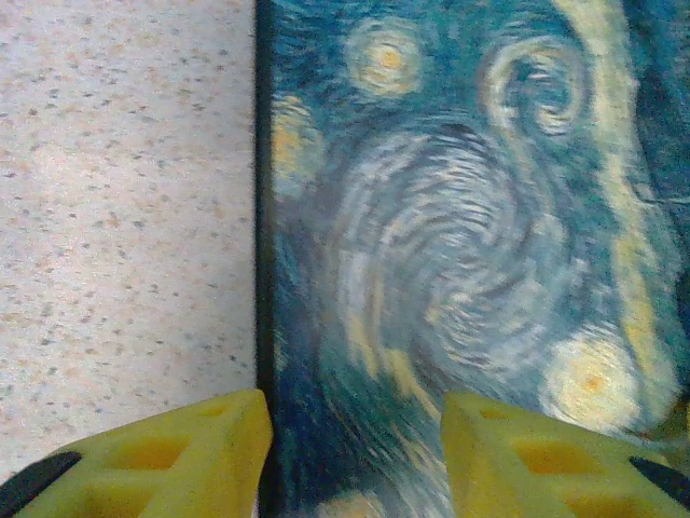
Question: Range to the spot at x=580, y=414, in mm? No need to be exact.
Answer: 112 mm.

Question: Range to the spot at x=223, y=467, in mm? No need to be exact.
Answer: 67 mm.

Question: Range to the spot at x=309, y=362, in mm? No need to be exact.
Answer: 97 mm.

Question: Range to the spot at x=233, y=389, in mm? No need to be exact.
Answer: 173 mm.

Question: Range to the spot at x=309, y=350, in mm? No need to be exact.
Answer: 97 mm.

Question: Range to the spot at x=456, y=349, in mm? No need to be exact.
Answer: 106 mm.

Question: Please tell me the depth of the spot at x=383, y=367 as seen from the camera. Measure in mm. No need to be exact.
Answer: 101 mm.

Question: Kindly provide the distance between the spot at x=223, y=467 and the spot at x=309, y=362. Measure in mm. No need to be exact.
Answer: 34 mm.

